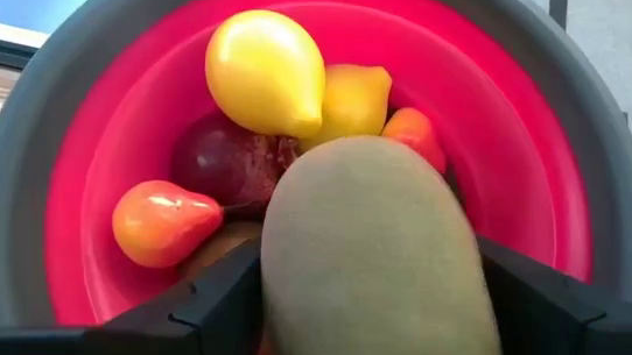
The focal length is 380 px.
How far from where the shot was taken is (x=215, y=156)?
143mm

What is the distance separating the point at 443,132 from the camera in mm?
168

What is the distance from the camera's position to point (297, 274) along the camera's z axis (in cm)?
7.2

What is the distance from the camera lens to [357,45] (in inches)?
6.32

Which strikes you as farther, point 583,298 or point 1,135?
point 1,135

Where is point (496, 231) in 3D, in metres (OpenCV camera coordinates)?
(0.077, 0.023, 0.156)

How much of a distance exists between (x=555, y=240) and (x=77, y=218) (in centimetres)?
17.3

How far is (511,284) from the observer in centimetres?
7.4

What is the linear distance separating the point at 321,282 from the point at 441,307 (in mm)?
22

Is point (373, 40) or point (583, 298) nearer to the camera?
point (583, 298)

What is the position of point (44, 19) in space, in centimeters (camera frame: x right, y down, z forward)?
(-96.6, -56.6, 138.4)

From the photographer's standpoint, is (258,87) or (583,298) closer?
(583,298)

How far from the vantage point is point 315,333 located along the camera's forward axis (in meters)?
0.07

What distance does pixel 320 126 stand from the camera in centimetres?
13.9

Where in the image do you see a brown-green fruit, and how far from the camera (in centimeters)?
[374,258], 6.8 centimeters

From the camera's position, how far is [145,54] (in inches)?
5.52

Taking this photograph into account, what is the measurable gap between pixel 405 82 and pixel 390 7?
0.03 metres
